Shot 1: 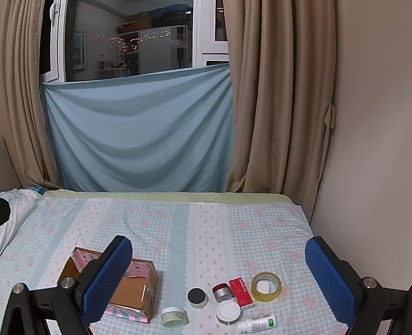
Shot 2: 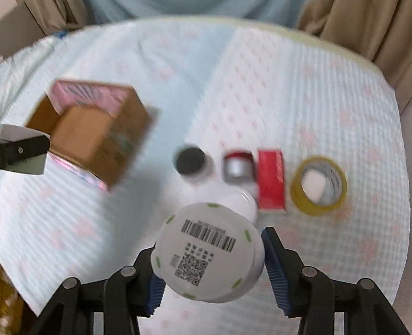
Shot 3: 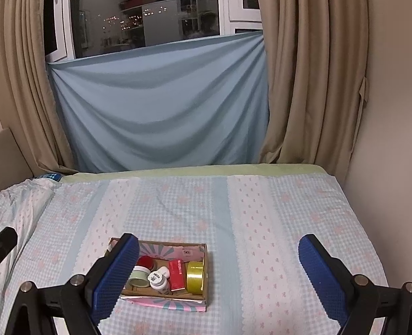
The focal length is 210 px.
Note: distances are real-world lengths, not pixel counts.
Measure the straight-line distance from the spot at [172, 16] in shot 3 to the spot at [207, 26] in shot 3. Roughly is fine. ~0.19 m
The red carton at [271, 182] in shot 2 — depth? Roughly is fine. ~0.29 m
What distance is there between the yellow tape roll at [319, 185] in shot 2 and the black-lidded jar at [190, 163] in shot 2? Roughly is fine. ~0.22 m
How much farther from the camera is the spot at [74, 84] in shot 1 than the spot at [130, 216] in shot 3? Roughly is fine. 0.22 m
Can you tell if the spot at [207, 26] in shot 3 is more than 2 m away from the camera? no
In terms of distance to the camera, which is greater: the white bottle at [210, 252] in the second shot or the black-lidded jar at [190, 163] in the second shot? the black-lidded jar
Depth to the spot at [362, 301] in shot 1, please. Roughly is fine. ~0.05 m
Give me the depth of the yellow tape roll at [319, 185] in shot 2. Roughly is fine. ~0.30 m
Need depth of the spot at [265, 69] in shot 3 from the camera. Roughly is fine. ~0.94 m
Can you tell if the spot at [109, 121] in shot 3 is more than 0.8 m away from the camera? yes
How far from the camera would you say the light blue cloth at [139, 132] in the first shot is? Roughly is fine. ~1.15 m
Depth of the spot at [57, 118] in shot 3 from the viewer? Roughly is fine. ~1.00 m
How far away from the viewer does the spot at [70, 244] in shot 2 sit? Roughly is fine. ~0.33 m
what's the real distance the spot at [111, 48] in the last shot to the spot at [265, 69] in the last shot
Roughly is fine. ~0.84 m
